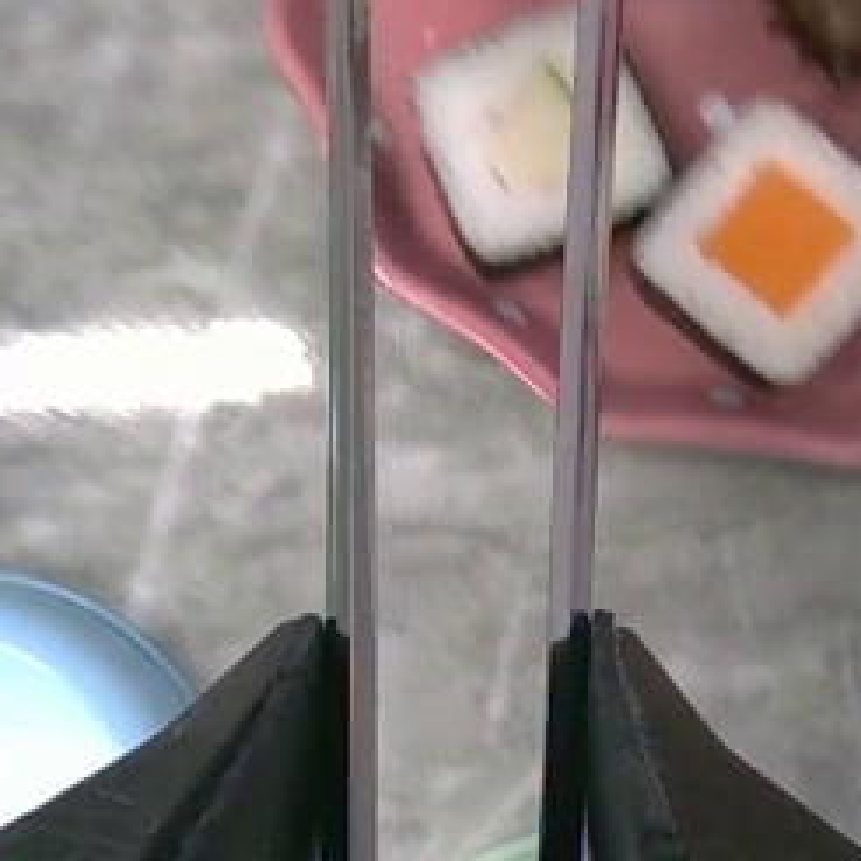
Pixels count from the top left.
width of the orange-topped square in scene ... 2.1 centimeters
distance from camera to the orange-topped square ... 24.8 centimeters
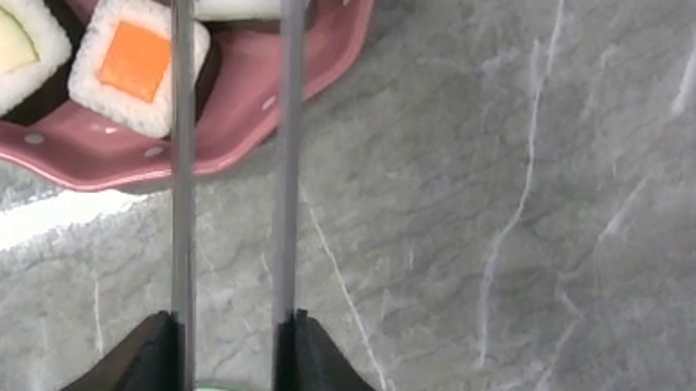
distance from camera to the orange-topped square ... 22.7 centimeters
